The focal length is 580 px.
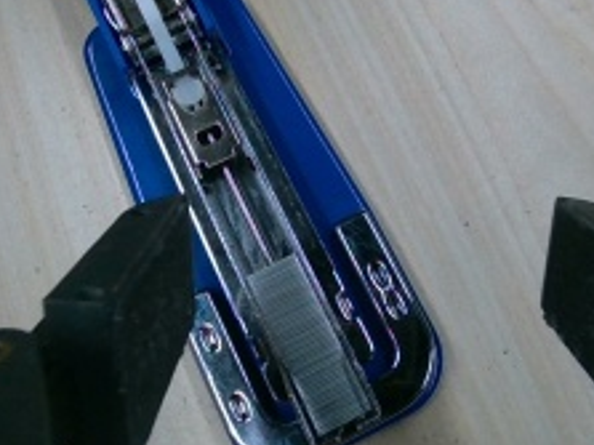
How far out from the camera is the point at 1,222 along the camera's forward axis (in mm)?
168

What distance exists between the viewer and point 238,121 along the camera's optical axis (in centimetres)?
13.8

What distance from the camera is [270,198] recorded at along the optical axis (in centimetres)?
13.7

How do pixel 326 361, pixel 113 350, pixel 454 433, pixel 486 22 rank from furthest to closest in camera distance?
pixel 486 22, pixel 454 433, pixel 326 361, pixel 113 350

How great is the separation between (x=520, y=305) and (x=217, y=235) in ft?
0.267

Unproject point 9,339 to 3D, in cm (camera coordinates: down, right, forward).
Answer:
(1.4, -3.4, 7.1)

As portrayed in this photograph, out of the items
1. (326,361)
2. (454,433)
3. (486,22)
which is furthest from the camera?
(486,22)

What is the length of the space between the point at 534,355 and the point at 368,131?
75mm

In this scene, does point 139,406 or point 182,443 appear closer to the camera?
point 139,406

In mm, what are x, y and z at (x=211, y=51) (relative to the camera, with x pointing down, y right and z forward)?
(-42, -21, 143)

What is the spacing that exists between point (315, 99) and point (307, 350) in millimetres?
76

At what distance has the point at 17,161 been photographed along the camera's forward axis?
0.563 ft

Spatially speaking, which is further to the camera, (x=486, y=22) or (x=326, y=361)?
(x=486, y=22)

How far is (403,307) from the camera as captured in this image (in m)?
0.139

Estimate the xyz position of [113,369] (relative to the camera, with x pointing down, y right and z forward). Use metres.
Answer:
(0.017, -0.022, 0.071)

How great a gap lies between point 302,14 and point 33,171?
92 millimetres

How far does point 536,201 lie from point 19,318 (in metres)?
0.146

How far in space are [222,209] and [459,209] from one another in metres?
0.066

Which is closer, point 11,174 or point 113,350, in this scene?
point 113,350

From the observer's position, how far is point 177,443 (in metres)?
0.152

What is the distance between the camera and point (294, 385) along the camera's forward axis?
0.126 metres

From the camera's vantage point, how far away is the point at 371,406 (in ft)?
0.407

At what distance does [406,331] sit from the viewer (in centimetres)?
13.7
